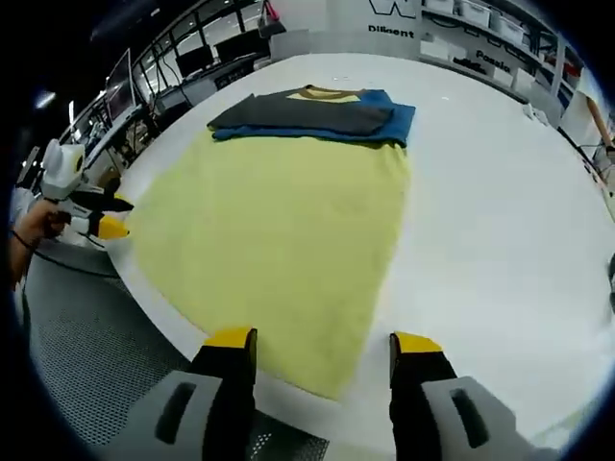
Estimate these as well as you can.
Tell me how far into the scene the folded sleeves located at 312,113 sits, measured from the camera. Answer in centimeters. 26.0 cm
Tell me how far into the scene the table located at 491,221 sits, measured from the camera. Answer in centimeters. 14.4 cm
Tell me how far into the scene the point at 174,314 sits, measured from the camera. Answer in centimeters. 13.6 cm
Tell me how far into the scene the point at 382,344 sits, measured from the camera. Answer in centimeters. 11.2 cm
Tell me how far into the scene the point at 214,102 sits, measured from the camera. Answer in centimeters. 42.9 cm
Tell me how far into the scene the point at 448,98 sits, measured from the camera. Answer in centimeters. 30.1 cm
